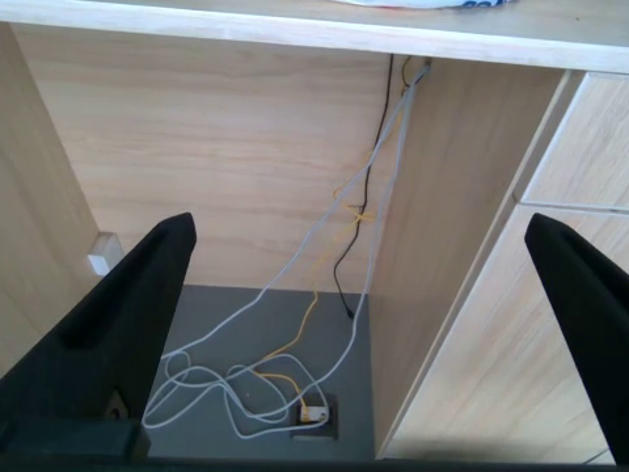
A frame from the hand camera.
Question: Is the point at (112, 142) more distant from the camera than 76 inches?
Answer: no

Question: how much farther is the point at (385, 67) compared to the point at (510, 148)
Use inches.
Answer: 15.3 inches

Question: the point at (461, 74) further than 30 inches from cam
Answer: no

